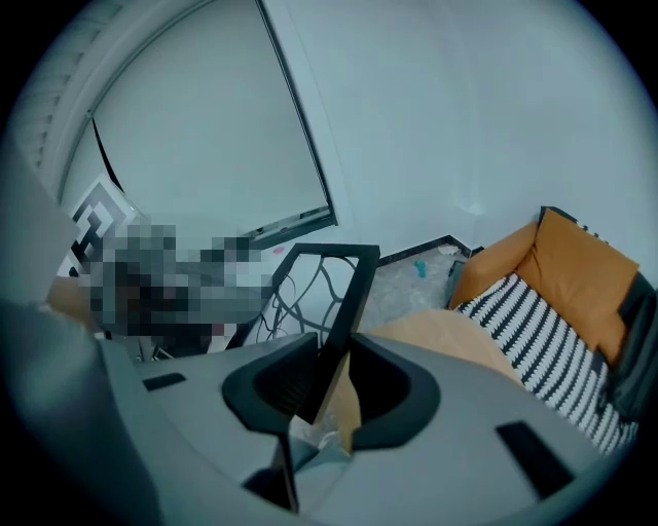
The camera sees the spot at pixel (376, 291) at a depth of 1.13 meters.
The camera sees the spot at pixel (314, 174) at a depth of 0.95 meters.
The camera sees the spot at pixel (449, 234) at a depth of 1.20 meters.
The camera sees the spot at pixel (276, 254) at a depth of 1.24 meters.
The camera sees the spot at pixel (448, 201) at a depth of 1.03 meters.
